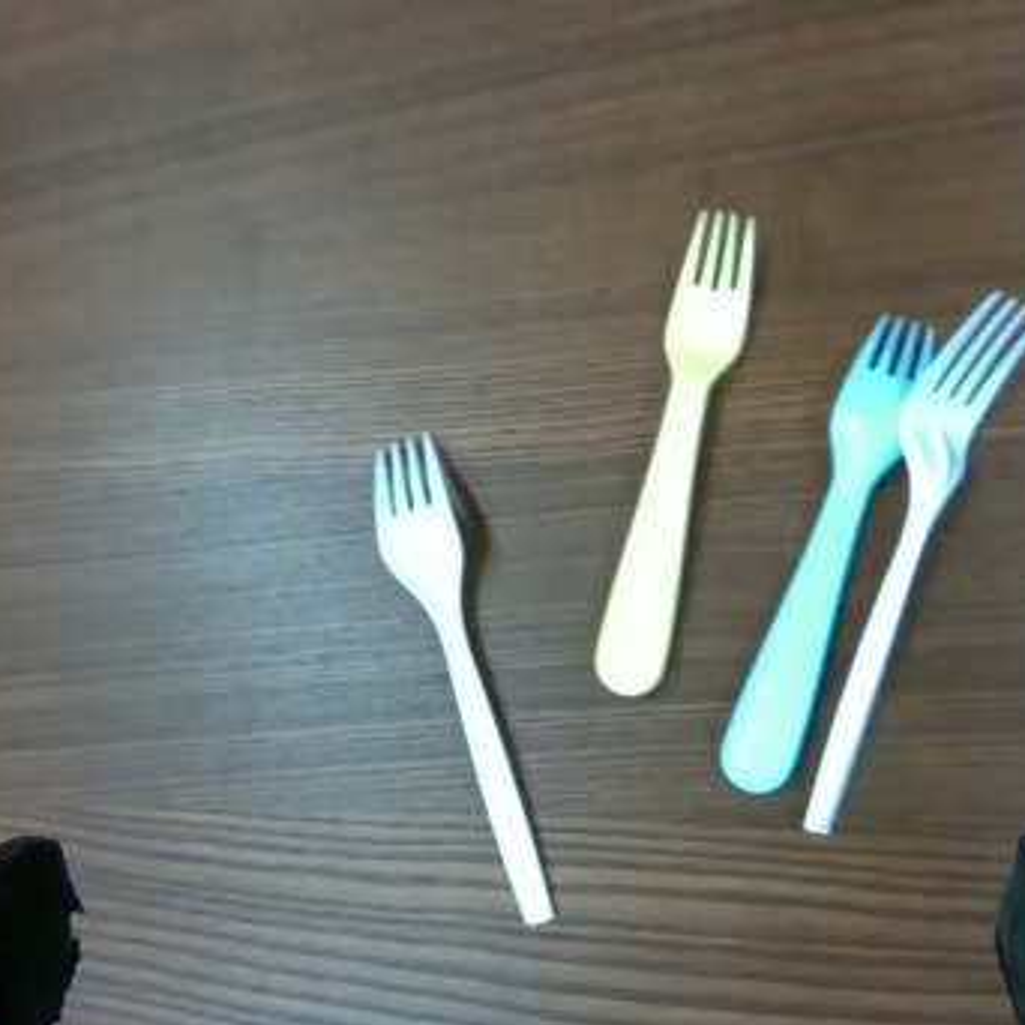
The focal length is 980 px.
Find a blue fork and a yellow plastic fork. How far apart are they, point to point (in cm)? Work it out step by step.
Blue fork: at (768, 723), depth ≈ 30.0 cm
Yellow plastic fork: at (714, 274), depth ≈ 32.7 cm
Difference across the image ≈ 14.7 cm
Depth difference = 32.7 - 30.0 = 2.7 cm
Distance = sqrt(difference across the image^2 + depth difference^2) = sqrt(14.7^2 + 2.7^2) = 14.9 cm
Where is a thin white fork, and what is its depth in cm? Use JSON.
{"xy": [963, 379], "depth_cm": 30.1}
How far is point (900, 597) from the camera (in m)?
0.294
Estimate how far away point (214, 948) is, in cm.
33.3
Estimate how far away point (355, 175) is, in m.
0.368
